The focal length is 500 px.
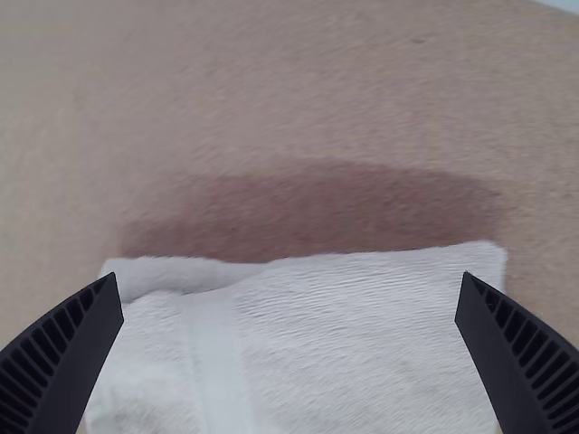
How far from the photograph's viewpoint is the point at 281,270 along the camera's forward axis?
25.4 centimetres

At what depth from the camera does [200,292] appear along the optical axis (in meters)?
0.257

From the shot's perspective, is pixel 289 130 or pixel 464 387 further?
pixel 289 130

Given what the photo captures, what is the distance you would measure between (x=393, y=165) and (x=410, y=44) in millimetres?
78

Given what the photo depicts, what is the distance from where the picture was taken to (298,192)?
270 mm

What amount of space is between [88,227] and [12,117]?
0.112m

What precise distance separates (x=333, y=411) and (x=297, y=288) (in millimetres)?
69

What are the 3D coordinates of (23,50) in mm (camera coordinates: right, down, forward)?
(-205, -134, 297)

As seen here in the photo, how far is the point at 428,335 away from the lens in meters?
0.252

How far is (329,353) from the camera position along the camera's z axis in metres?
0.250

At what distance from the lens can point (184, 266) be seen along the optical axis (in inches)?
10.24

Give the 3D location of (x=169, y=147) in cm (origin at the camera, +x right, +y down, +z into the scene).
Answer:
(-7.3, -4.7, 27.9)

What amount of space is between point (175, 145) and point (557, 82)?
24.4cm

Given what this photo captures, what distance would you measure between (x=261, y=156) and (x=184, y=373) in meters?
0.127

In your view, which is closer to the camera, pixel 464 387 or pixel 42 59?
pixel 464 387

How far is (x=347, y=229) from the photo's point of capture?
0.872 ft

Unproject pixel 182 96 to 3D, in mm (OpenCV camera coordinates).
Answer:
(-68, -78, 281)

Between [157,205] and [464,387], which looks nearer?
[464,387]

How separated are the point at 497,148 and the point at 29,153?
297 mm

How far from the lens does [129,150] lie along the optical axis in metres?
0.281

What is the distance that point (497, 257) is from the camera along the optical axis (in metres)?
0.256
